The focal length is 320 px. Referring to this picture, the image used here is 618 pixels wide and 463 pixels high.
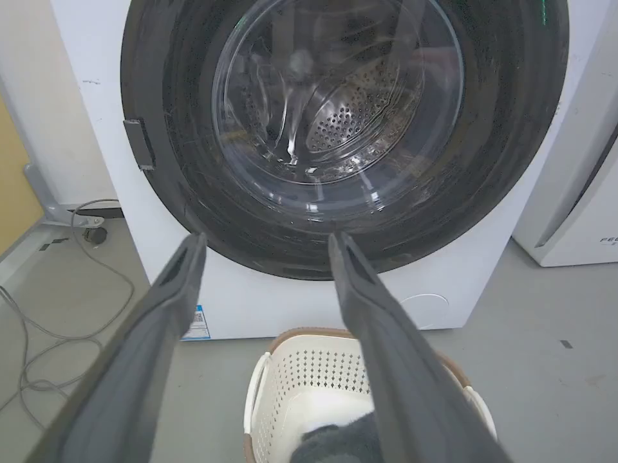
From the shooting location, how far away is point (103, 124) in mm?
363

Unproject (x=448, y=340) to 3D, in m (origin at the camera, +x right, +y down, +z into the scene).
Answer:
(0.295, 0.234, 0.706)

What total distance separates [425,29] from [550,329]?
0.703m

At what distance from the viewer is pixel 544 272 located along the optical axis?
87.5cm

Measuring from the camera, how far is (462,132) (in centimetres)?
42.4

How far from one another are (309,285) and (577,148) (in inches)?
26.57

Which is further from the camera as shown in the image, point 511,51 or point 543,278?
point 543,278

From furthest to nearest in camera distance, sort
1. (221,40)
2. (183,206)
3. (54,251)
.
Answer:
(54,251)
(183,206)
(221,40)

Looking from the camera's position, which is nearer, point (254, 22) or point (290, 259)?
point (254, 22)

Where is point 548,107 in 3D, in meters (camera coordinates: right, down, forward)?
(0.272, -0.142, 0.371)

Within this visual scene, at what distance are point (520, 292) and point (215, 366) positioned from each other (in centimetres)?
74.8

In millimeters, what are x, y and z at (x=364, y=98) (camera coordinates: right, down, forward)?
(76, -183, 436)

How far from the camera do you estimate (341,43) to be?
382 mm

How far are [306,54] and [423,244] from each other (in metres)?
0.309

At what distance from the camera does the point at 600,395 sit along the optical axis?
614 millimetres

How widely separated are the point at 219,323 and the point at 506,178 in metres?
0.538

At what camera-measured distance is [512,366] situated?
66.2 centimetres

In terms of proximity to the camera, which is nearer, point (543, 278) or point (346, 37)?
point (346, 37)

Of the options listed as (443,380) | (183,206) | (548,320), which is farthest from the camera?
(548,320)

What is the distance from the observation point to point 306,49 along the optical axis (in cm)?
38.0

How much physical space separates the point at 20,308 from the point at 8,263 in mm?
193

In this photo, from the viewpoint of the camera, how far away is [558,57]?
338 mm

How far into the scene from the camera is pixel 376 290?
0.078 metres
